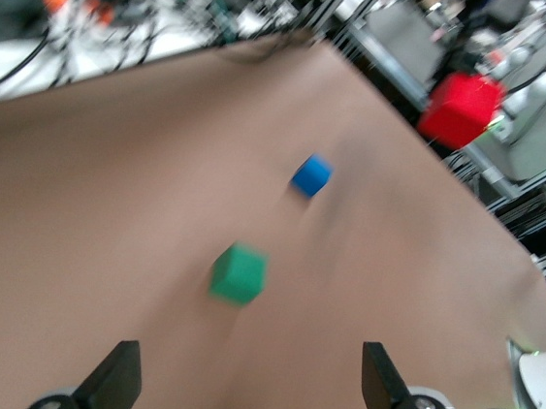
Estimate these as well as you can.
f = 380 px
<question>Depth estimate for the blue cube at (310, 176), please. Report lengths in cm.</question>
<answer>67.7</answer>
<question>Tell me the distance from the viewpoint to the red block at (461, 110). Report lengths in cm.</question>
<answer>30.9</answer>
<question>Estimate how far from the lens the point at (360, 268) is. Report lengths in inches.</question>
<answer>26.4</answer>
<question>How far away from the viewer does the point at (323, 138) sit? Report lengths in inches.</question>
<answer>34.5</answer>
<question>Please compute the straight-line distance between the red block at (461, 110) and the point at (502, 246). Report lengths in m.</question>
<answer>1.130</answer>
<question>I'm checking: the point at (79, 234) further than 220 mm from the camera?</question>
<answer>Yep</answer>
